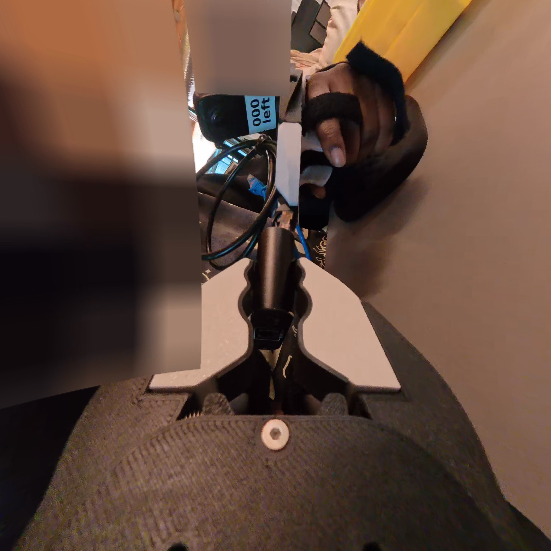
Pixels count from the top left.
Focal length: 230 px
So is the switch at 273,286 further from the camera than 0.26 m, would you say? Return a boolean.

False

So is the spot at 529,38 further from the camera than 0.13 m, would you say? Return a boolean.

True

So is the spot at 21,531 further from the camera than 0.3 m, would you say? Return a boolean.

False

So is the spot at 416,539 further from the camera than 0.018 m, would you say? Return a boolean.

True

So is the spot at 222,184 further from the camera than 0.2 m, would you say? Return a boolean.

True

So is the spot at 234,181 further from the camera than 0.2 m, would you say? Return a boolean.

True

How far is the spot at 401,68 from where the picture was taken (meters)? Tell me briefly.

The camera is 0.334 m from the spot at 401,68.

